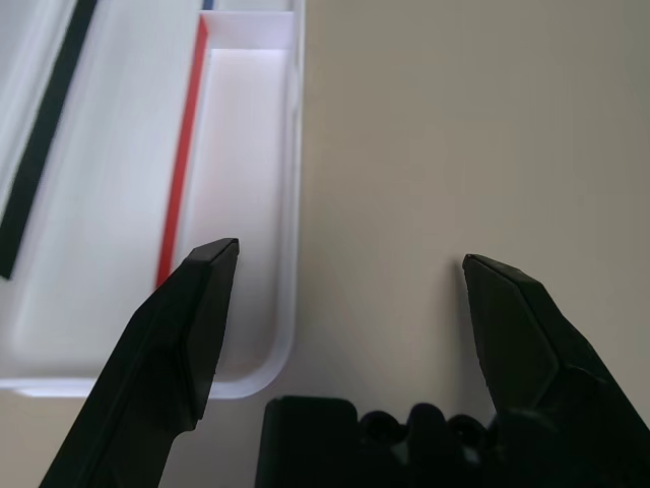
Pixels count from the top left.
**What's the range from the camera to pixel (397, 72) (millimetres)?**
Around 153 millimeters.

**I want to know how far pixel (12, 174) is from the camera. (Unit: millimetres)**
Around 125 millimeters.

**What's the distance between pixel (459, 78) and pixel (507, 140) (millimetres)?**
Around 31 millimeters.

